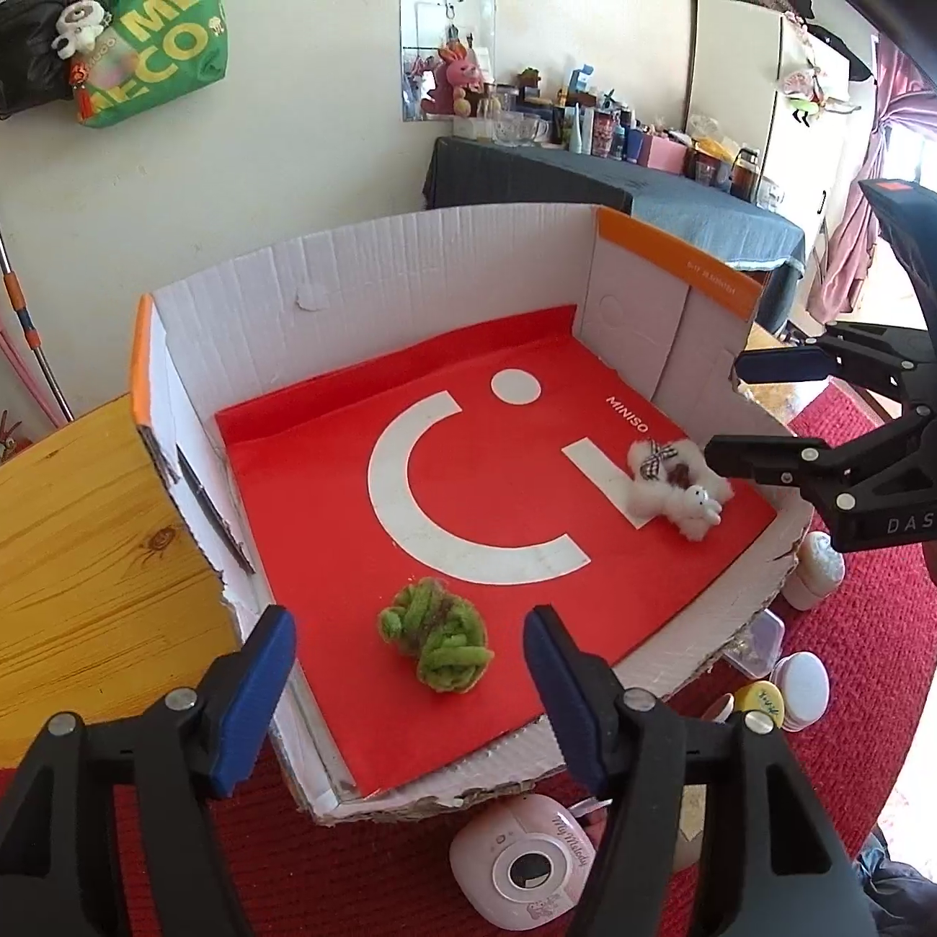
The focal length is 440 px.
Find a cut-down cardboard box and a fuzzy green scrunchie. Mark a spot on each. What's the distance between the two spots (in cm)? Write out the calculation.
Cut-down cardboard box: pixel (277, 317), depth ≈ 20.6 cm
Fuzzy green scrunchie: pixel (434, 625), depth ≈ 15.1 cm
Offset across the image ≈ 15.7 cm
Depth offset = 20.6 - 15.1 = 5.5 cm
Total distance = √(offset across the image² + depth offset²) = √(15.7² + 5.5²) = 16.6 cm
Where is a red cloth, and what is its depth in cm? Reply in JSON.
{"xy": [370, 880], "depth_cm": 11.7}
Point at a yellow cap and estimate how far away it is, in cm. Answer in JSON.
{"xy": [762, 694], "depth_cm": 13.5}
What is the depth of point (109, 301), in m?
0.857
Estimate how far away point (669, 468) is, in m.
0.204
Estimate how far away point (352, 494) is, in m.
0.222
